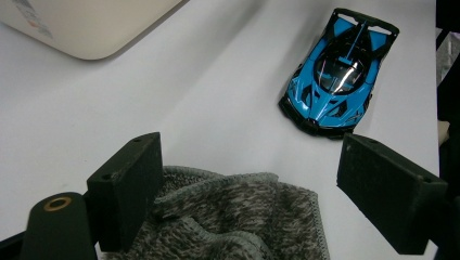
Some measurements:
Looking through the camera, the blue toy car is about 7.7 inches away.
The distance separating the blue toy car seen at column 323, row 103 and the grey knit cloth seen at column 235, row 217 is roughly 4.8 inches.
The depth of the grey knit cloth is 5.2 inches.
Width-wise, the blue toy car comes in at 2.5 inches.
